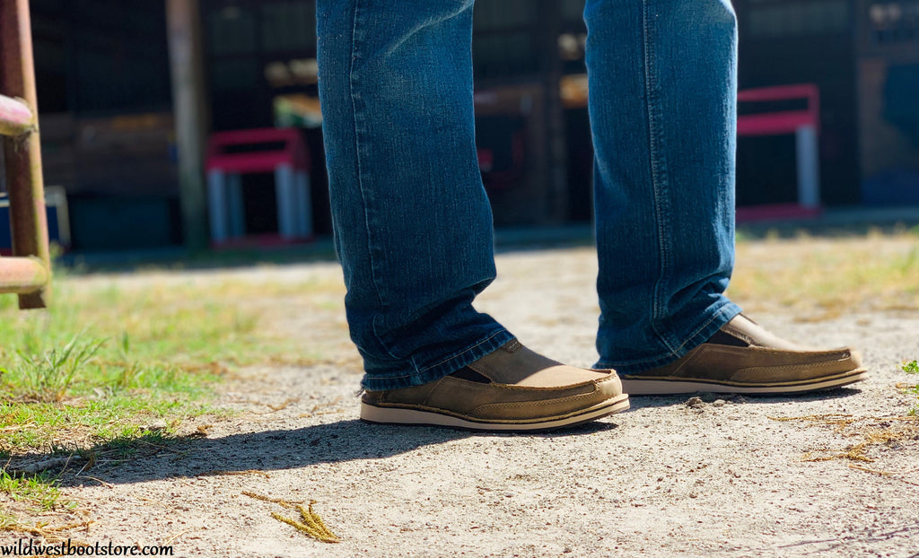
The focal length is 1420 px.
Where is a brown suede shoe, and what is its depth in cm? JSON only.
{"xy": [503, 396], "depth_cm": 154.8}
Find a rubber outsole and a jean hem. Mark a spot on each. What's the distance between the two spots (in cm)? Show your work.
Rubber outsole: at (484, 424), depth ≈ 155.7 cm
Jean hem: at (441, 364), depth ≈ 156.4 cm
Gap across the image ≈ 8.2 cm
Depth gap = 156.4 - 155.7 = 0.7 cm
Distance = √(gap across the image² + depth gap²) = √(8.2² + 0.7²) = 8.2 cm
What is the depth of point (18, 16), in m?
1.805
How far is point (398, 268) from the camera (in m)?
1.527
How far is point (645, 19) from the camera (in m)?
1.632
